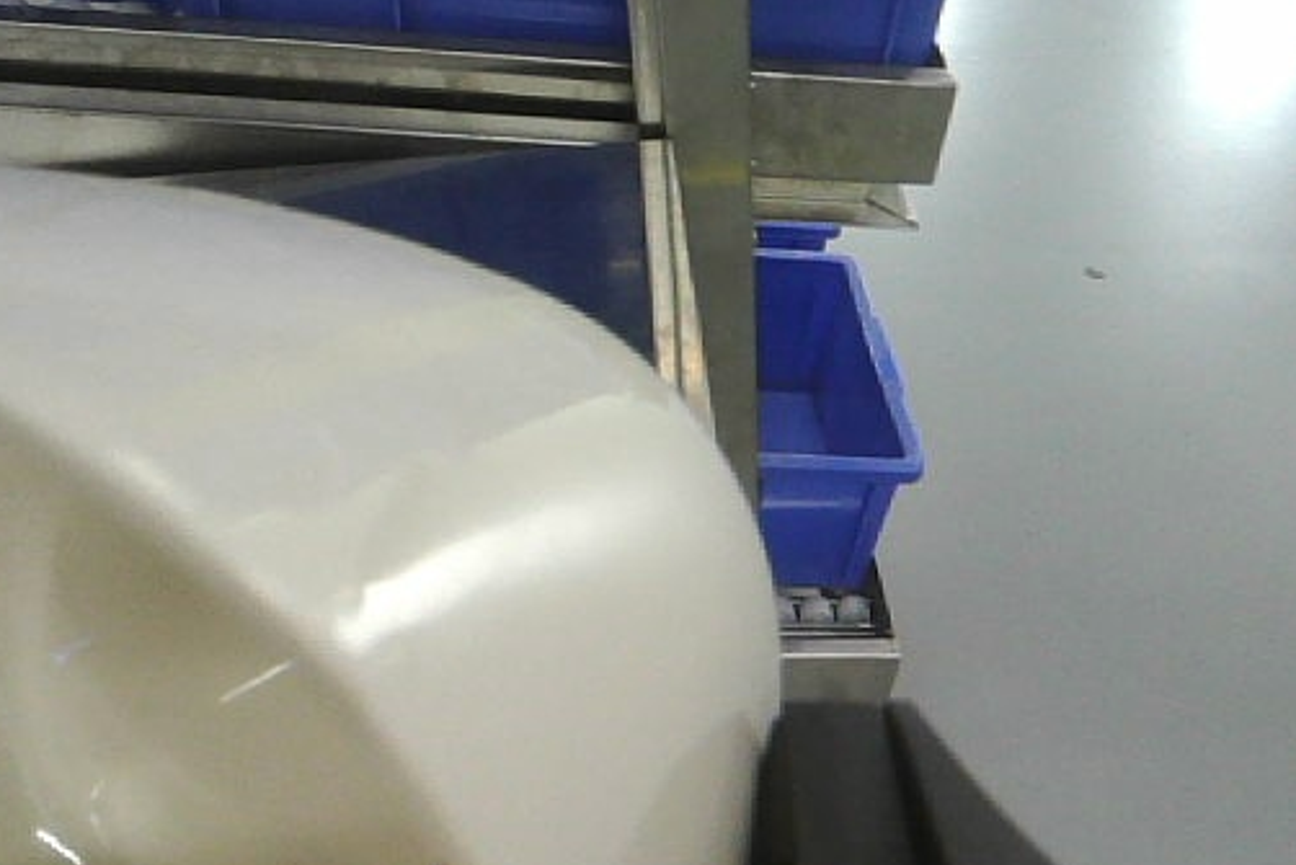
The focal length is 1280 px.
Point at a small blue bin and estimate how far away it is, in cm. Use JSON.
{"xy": [827, 388], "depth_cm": 140.7}
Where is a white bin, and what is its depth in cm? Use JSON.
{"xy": [274, 520], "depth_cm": 7.3}
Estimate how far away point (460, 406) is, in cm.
9.2
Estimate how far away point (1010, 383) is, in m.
1.802
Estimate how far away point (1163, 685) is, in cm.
136.7
